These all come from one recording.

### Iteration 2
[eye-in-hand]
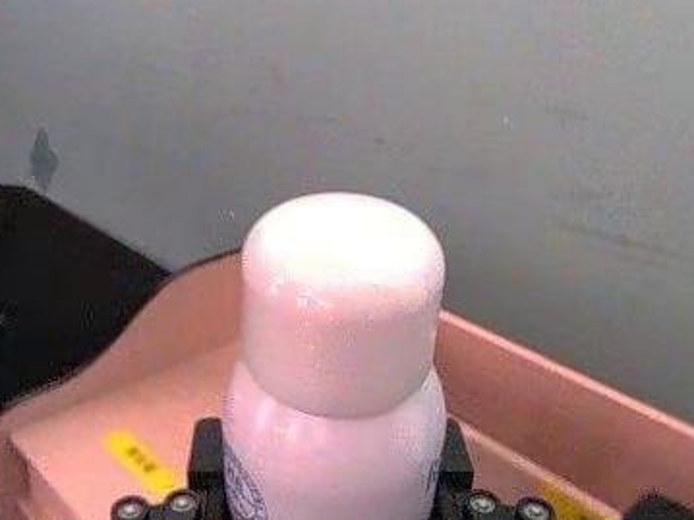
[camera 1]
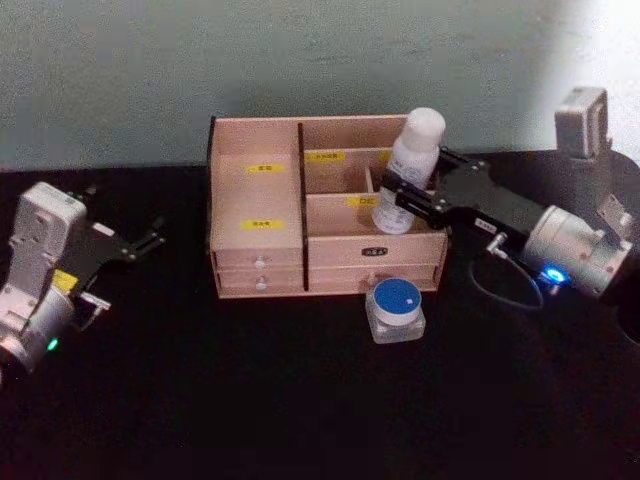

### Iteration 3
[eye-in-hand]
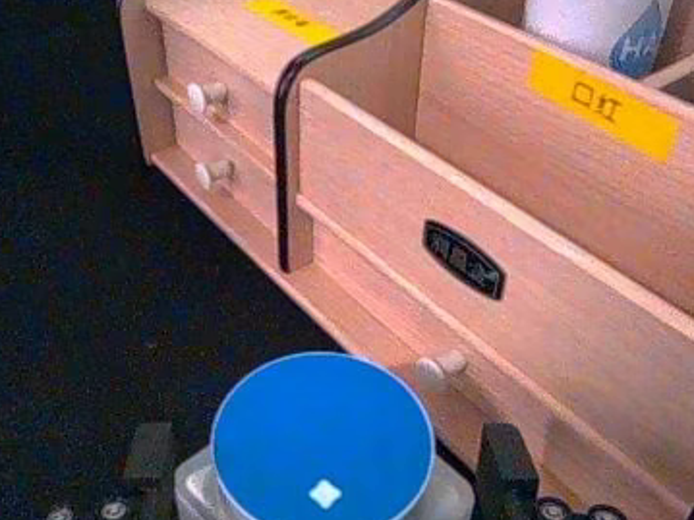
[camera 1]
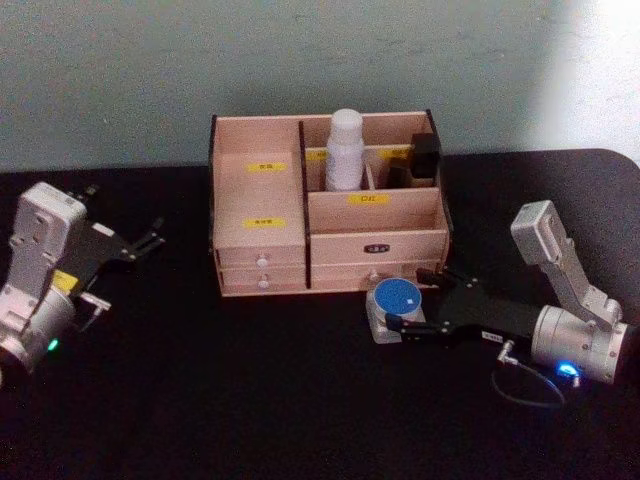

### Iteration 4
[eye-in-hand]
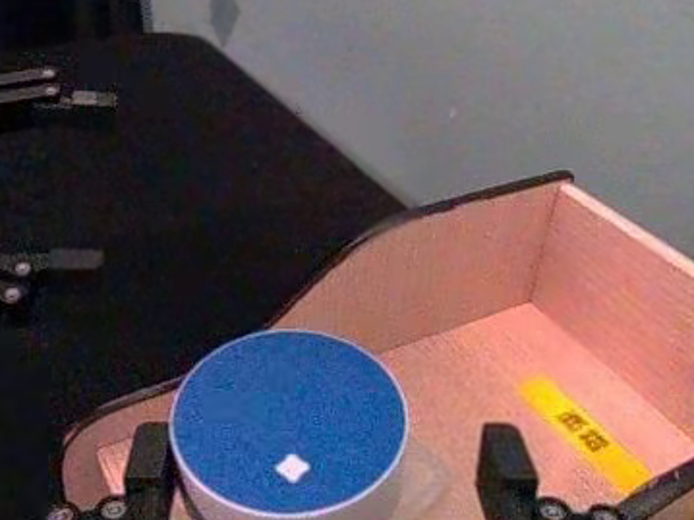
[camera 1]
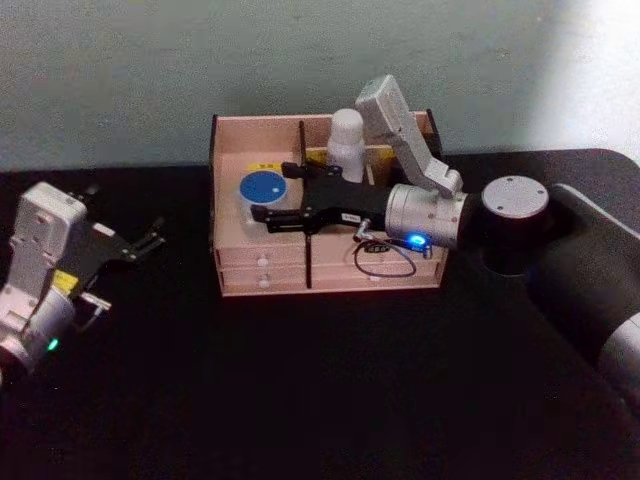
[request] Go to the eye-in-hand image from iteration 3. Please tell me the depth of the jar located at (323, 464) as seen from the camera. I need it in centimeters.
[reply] 18.1 centimetres.
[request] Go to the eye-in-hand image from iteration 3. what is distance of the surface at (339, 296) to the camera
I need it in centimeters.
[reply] 29.3 centimetres.
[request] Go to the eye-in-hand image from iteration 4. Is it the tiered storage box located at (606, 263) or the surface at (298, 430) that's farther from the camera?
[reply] The tiered storage box located at (606, 263).
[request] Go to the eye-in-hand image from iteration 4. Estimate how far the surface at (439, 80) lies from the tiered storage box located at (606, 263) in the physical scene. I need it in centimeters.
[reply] 23.8 centimetres.
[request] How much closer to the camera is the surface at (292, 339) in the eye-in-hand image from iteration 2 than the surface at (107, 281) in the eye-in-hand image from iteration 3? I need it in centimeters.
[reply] 18.8 centimetres.
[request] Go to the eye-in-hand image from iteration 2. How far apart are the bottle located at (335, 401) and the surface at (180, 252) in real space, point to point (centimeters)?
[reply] 61.4 centimetres.
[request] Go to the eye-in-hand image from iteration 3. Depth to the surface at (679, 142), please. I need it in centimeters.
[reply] 21.3 centimetres.
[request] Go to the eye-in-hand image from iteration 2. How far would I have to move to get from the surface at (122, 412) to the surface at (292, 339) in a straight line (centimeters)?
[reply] 28.5 centimetres.
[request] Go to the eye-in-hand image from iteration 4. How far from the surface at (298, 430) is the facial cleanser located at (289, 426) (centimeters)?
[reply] 0.3 centimetres.
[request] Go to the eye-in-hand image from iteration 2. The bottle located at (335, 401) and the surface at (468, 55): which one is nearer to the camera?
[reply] The bottle located at (335, 401).
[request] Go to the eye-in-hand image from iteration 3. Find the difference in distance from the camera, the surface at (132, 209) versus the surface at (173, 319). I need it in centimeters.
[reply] 5.0 centimetres.
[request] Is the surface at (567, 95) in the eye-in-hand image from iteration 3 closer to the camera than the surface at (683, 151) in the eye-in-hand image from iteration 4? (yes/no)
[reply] Yes.
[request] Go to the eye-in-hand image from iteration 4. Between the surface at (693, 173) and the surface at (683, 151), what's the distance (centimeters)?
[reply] 1.0 centimetres.
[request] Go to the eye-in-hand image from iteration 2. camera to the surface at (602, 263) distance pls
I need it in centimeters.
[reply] 42.2 centimetres.
